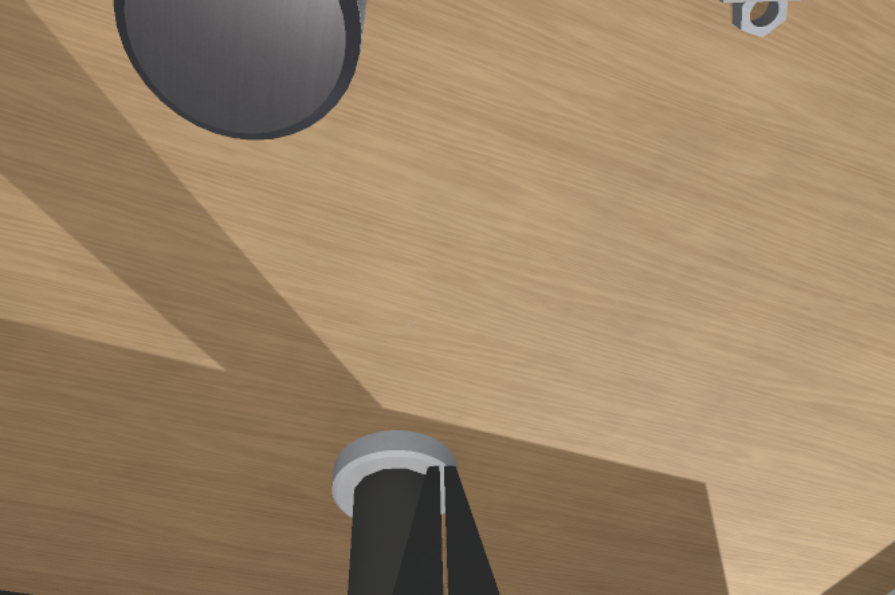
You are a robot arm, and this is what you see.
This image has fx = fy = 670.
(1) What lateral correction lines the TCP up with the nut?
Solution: Right 0.148 metres
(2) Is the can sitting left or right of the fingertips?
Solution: Left
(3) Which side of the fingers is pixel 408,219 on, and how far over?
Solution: Left 0.011 metres
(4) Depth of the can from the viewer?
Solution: 0.180 metres
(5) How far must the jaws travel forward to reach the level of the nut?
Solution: 0.223 metres
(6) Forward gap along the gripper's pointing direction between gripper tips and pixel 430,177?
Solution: 0.223 metres
